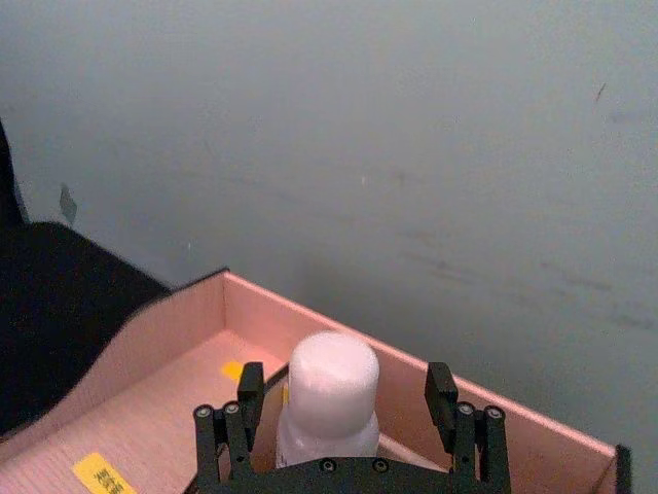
farther target (the spot at (411,312), the spot at (331,417)) = The spot at (411,312)
distance from camera to the spot at (393,206) = 31.0 cm
depth to the cap near (332,376) = 14.8 cm
range to the spot at (77,69) = 52.9 cm
the spot at (395,210) camera depth = 31.1 cm
the spot at (576,398) distance from viewpoint = 27.3 cm
distance between the cap near (332,376) and the spot at (151,267) = 50.0 cm
